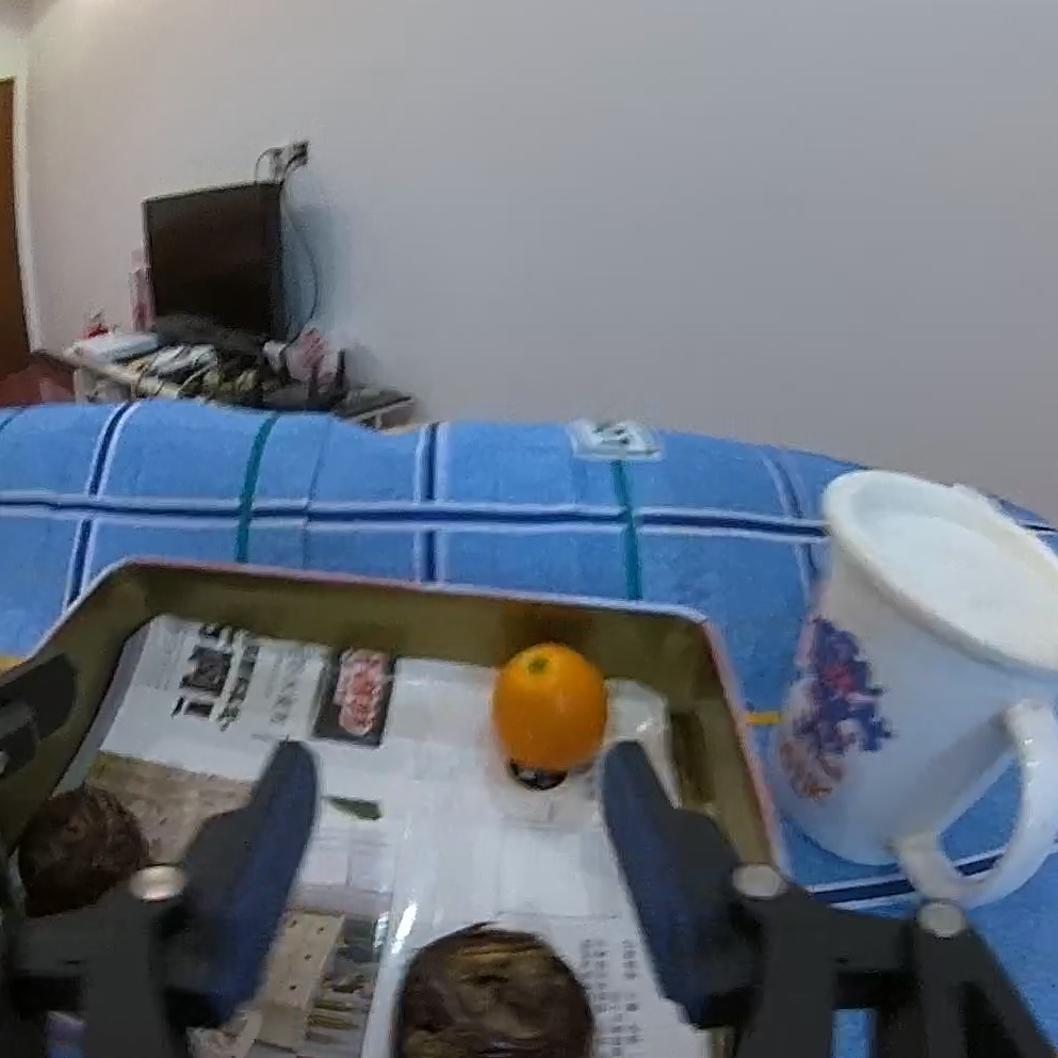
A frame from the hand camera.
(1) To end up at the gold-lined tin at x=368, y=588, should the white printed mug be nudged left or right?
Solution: left
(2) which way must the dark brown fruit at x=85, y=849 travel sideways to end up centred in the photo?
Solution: right
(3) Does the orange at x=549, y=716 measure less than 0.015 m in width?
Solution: nope
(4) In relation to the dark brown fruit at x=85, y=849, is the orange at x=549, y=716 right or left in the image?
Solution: right
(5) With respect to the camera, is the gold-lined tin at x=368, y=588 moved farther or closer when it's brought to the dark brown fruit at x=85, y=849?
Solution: closer
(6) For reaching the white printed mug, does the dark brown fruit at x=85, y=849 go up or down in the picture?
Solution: up
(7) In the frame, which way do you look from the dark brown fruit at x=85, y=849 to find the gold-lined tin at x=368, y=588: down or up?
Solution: up
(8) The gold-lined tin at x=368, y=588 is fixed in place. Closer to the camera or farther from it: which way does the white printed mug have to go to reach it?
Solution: farther
